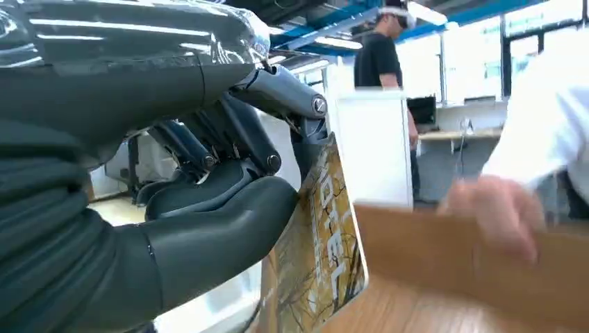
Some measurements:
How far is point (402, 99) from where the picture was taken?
Approximately 505mm.

